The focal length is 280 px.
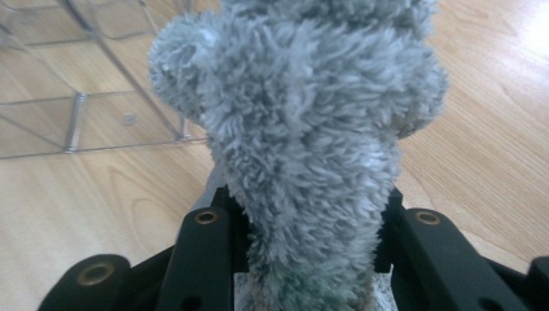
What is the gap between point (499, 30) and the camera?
21.7 centimetres

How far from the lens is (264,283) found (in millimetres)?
78

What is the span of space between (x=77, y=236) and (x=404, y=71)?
20.0 centimetres

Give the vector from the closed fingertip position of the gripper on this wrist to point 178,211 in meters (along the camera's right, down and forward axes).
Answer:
(-0.069, 0.029, 0.064)

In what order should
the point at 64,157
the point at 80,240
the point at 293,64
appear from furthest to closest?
the point at 64,157 → the point at 80,240 → the point at 293,64

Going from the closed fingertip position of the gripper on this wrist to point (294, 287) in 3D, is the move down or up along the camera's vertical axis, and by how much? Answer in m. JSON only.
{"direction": "down", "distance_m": 0.028}

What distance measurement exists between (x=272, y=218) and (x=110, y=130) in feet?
0.578

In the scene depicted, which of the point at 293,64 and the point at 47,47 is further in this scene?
the point at 47,47

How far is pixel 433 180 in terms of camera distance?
0.580 feet

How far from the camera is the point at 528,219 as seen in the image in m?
0.166

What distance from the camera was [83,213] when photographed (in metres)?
0.178

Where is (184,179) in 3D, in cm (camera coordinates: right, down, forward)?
(-5.8, 1.6, 18.4)

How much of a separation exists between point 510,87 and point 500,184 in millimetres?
76

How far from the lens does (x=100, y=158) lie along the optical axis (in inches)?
7.55

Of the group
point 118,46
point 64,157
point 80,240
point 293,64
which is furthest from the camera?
point 118,46

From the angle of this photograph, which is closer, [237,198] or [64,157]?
[237,198]

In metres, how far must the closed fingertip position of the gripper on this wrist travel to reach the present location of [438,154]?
0.121

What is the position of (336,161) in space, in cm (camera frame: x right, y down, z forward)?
(1.4, 0.1, 6.5)

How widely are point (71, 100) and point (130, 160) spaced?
7.3 cm

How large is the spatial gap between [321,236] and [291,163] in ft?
0.066

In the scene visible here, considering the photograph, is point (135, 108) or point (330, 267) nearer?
point (330, 267)

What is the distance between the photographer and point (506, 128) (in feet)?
0.615

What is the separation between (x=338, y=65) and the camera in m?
0.061

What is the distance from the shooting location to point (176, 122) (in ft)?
0.654

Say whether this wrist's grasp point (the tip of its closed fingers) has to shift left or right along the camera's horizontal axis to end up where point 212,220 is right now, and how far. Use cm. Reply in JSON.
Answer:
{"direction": "left", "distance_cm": 2.4}

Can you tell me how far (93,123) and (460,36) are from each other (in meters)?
0.284

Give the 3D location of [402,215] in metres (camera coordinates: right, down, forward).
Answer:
(0.034, 0.016, 0.074)
